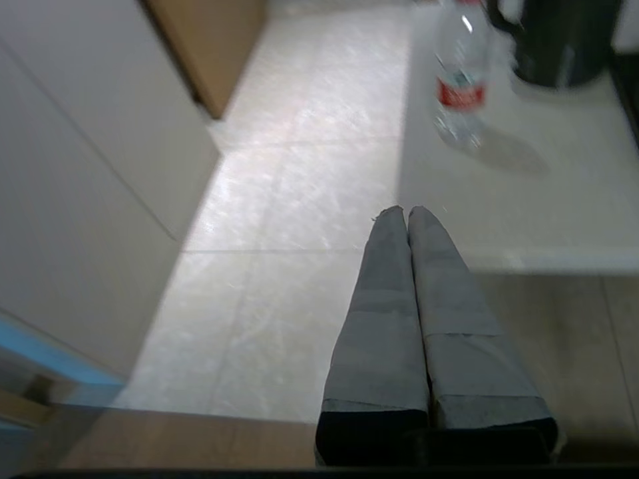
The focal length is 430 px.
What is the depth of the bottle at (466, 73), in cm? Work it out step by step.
Real size ≈ 5.9 cm
Edge pixels: (437, 72), (486, 75)
Size in the image = sqrt((486 - 437)^2 + (75 - 72)^2) = 49 px
Depth = focal length * real size / size in the image = 430 * 5.9 / 49 = 51.8 cm
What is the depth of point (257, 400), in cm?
130.8
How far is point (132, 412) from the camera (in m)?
1.350
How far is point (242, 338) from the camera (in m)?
1.441
